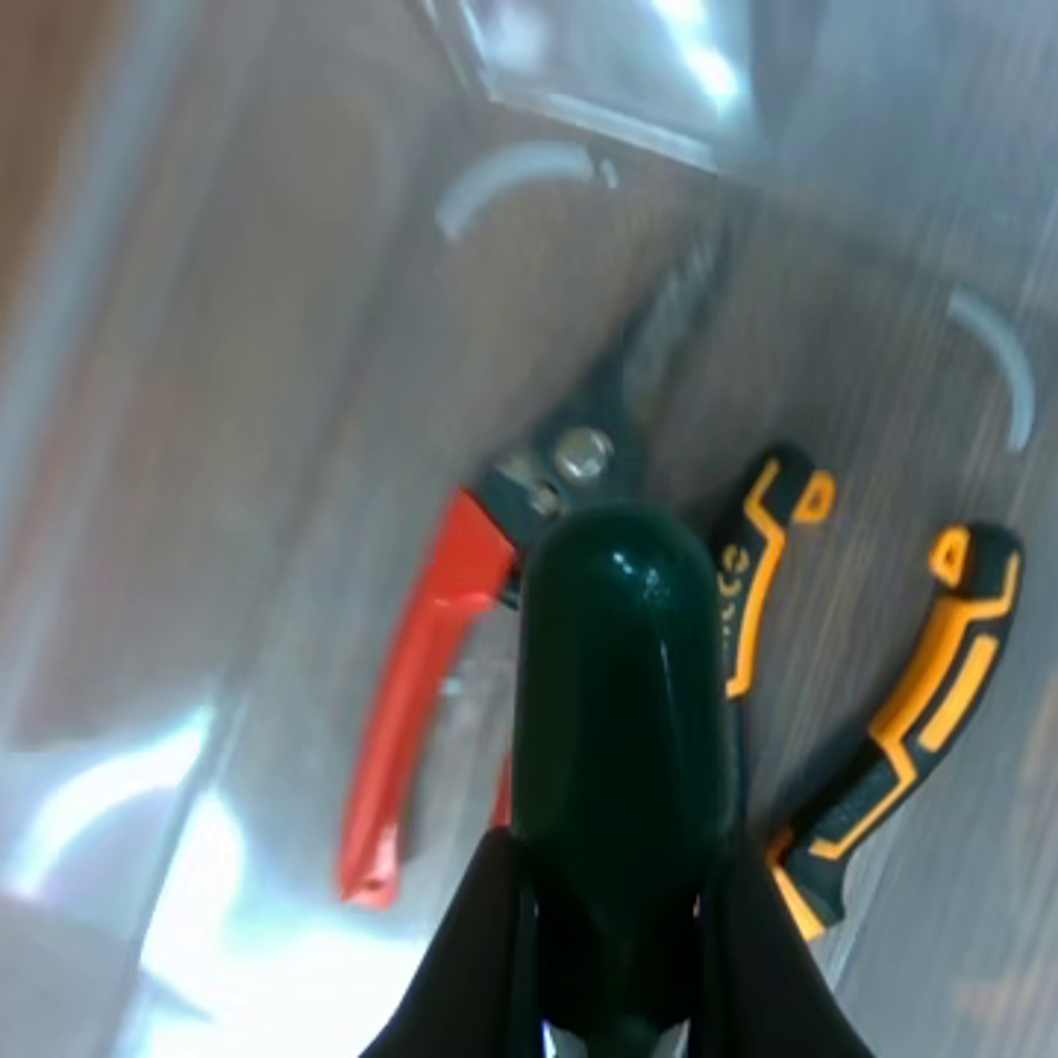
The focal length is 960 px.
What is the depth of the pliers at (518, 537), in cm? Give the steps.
True span ~ 16.3 cm
Edge pixels: (342, 832), (696, 243)
Apparent span = sqrt((696 - 342)**2 + (832 - 243)**2) = 687 px
Distance = focal length * true span / apparent span = 960 * 16.3 / 687 = 22.8 cm
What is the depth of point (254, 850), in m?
0.239
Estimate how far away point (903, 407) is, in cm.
22.7
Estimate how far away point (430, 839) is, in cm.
23.6
